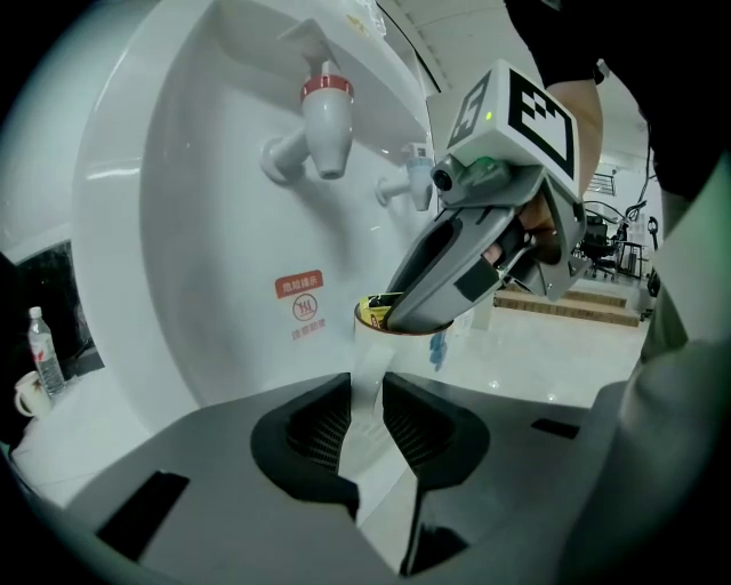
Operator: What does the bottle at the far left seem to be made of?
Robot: It seems to be made of clear plastic.
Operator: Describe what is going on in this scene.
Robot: A gripper with black jaws holds a light-coloured cup in front of a white water dispenser with two taps. A second, grey gripper with black-and-white square markers reaches into the cup's opening, where something yellow is visible. An indoor room with a pale floor stretches away in the background on the right.
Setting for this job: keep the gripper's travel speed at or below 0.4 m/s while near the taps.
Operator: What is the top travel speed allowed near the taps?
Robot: 0.4 m/s
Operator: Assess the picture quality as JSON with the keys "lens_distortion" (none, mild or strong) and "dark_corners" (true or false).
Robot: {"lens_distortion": "strong", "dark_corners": true}
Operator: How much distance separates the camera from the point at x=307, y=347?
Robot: 12.7 centimeters
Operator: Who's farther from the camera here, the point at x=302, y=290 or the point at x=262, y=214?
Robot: the point at x=302, y=290
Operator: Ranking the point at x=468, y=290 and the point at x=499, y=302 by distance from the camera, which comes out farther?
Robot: the point at x=499, y=302
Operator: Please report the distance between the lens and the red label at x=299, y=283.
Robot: 11.6 centimeters
